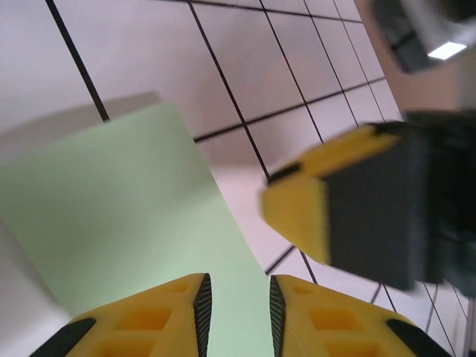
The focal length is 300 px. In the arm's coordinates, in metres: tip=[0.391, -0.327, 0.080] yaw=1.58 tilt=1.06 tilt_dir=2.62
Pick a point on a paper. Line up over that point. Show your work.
Paper: at (127, 201)
Going straight down, the gripper lands at: (143, 291)
Offset right in the picture ≈ -0.014 m
Offset up in the picture ≈ 0.042 m
Picture right, in the arm's axes = (cos(yaw), sin(yaw)) = (cos(1.58), sin(1.58)) = (-0.009, 1.000)
Picture up, in the arm's axes = (-sin(yaw), cos(yaw)) = (-1.000, -0.009)
Move = offset right × picture right + offset up × picture up = -0.014 × (-0.009, 1.000) + 0.042 × (-1.000, -0.009) = (-0.042, -0.014) m
New position = tip + move = (0.391, -0.327) + (-0.042, -0.014) = (0.349, -0.341) m
Distance to move = √((-0.042)² + (-0.014)²) = 0.044 m
Lined up to begin with (within 0.02 m)? 0.044 ≥ 0.02, so no
